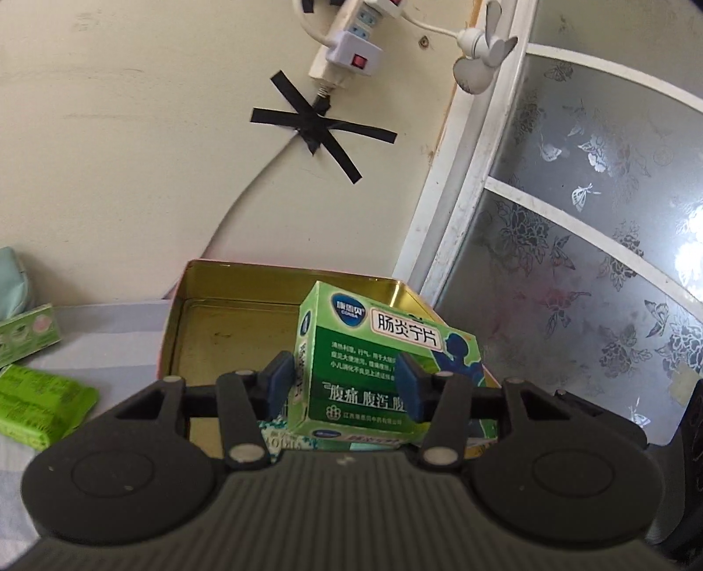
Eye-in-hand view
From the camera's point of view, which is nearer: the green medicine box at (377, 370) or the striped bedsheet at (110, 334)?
green medicine box
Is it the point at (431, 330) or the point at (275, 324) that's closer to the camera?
point at (431, 330)
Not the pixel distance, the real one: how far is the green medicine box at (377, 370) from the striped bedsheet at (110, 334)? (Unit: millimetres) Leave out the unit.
320
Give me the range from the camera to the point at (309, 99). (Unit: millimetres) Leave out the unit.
372
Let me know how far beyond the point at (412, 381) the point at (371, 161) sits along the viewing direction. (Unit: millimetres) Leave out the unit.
371
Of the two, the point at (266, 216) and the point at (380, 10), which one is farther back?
point at (266, 216)
